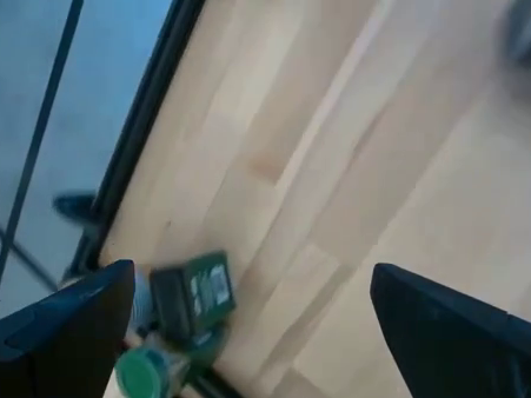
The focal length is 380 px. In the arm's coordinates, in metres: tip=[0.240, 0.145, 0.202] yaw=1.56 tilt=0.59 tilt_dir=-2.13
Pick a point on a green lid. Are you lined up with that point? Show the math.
Green lid: at (141, 376)
Where the gripper would land: (365, 227)
Offset right in the image ≈ -0.143 m
Offset up in the image ≈ -0.113 m
Image right, in the arm's axes = (cos(yaw), sin(yaw)) = (cos(1.56), sin(1.56)) = (0.011, 1.000)
Image up, in the arm's axes = (-sin(yaw), cos(yaw)) = (-1.000, 0.011)
Move = offset right × image right + offset up × image up = -0.143 × (0.011, 1.000) + (-0.113) × (-1.000, 0.011) = (0.111, -0.144) m
Goal = tip + move = (0.240, 0.145) + (0.111, -0.144) = (0.351, 0.001) m
Length of the move = √(0.111² + (-0.144)²) = 0.182 m
Lined up (within 0.02 m)? 0.182 ≥ 0.02, so no
